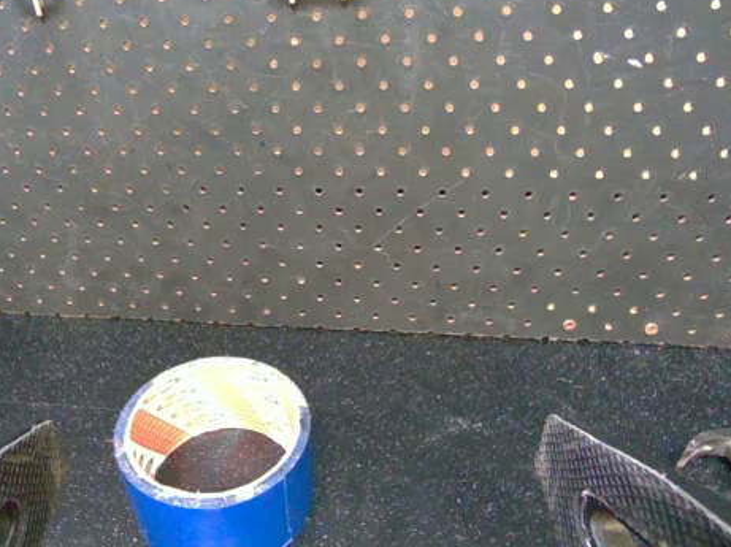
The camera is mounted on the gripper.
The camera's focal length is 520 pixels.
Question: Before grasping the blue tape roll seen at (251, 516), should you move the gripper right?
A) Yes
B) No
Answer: B

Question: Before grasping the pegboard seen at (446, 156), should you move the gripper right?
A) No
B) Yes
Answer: B

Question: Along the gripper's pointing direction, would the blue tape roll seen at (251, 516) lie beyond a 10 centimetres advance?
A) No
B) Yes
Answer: A

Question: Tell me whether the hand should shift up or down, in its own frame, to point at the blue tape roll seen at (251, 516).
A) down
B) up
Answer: A

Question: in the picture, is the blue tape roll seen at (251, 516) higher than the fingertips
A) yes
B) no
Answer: B

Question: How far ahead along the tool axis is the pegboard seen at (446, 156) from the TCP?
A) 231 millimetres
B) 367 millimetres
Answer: A

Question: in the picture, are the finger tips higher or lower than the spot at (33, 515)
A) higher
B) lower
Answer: A

